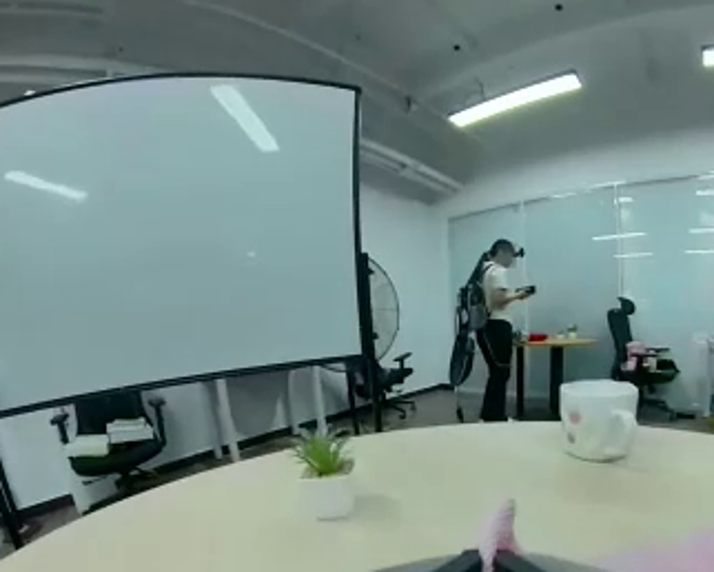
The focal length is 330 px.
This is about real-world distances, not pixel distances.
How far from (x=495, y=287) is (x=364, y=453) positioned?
2.215 meters

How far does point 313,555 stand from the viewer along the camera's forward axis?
0.726ft

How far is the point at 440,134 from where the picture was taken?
4.319 m

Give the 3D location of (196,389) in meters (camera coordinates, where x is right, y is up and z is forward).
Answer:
(-1.317, -0.741, 2.664)

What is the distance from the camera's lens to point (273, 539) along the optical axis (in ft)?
0.832

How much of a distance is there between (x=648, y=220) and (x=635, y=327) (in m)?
1.116

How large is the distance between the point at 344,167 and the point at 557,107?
12.166 feet

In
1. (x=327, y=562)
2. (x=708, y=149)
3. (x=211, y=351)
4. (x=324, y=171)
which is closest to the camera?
(x=327, y=562)

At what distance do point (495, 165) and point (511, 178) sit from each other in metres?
0.305

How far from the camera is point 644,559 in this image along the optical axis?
0.376 feet

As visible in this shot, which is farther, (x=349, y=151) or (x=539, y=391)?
(x=539, y=391)

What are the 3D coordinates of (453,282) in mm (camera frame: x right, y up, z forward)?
(1251, 77, 4413)

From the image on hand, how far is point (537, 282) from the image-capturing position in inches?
136.36

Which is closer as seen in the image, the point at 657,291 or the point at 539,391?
the point at 657,291

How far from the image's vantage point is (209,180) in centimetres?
99.8

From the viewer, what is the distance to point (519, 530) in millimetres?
194

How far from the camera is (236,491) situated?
37.7cm

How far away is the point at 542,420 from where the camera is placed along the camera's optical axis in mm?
2455

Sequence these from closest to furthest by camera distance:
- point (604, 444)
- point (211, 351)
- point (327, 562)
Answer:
point (327, 562)
point (604, 444)
point (211, 351)

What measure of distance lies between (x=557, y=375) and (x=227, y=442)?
9.746 feet

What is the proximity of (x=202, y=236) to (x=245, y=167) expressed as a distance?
223 millimetres

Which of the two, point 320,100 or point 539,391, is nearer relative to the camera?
point 320,100

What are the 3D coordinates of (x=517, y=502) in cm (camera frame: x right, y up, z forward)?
(13.9, -19.7, 23.8)
